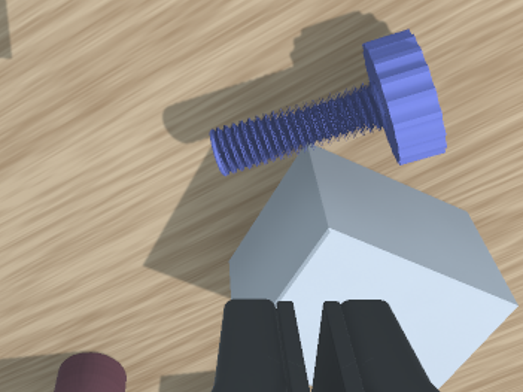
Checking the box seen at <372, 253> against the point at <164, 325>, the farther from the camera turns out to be the point at <164, 325>.
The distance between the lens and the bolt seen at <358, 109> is 22 cm.
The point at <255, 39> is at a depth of 23 cm.
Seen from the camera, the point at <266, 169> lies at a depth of 25 cm.
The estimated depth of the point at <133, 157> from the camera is 25 cm.
